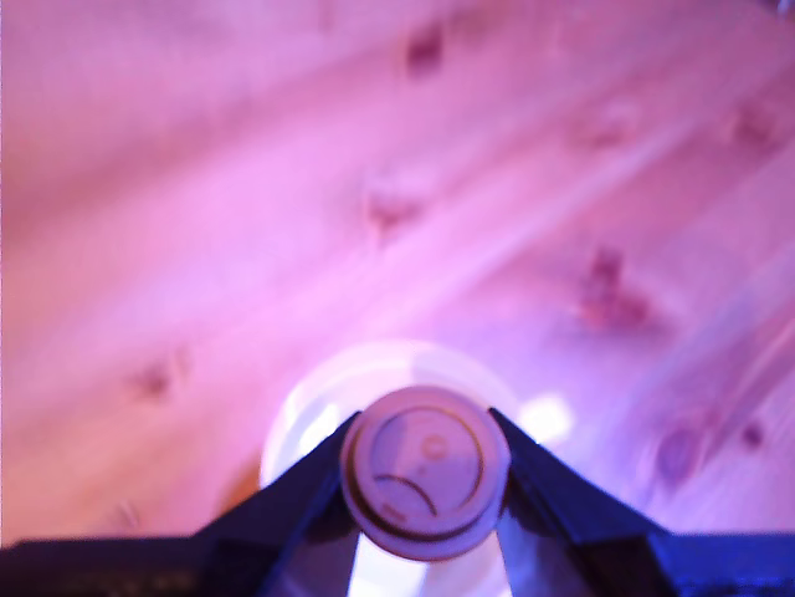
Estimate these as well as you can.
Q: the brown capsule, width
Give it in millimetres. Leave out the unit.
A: 30
